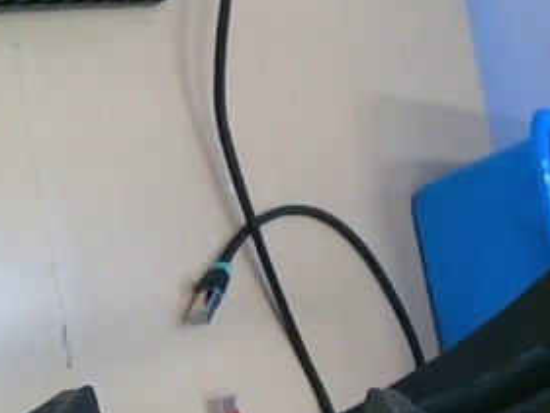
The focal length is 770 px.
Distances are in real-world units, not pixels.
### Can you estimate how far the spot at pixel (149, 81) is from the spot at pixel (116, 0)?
0.044m.

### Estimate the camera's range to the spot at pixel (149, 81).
0.434m.

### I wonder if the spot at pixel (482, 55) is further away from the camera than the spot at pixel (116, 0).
Yes.

